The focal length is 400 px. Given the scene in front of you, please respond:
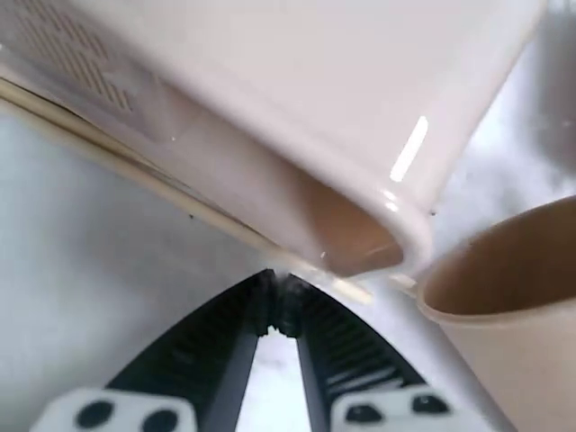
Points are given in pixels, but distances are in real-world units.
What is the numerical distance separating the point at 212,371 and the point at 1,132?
12.1cm

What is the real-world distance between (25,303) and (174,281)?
0.164ft

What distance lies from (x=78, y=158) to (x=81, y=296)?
0.166 ft

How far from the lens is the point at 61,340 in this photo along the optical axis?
0.472ft

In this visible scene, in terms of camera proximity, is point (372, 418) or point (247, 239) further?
point (247, 239)

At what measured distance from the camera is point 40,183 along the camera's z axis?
14.7cm

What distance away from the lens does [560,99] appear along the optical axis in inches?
7.77

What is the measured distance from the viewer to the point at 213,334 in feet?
0.34

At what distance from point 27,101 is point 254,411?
145mm

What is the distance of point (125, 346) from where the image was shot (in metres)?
0.15

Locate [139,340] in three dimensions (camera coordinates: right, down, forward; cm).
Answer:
(-5.8, 4.6, 14.9)

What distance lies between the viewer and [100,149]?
0.502 ft

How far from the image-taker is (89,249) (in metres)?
0.15

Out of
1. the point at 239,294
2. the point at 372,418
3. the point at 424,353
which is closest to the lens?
the point at 372,418

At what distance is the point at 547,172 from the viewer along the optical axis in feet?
0.65

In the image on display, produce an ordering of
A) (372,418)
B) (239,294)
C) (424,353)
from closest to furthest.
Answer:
(372,418), (239,294), (424,353)

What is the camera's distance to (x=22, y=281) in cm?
14.2

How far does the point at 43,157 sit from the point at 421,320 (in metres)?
0.17

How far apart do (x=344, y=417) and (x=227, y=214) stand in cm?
9.8

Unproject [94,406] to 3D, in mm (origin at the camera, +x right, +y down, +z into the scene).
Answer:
(-36, 34, 73)

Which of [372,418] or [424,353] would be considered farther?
[424,353]

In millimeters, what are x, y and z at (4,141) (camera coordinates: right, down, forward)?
(-104, -27, 144)
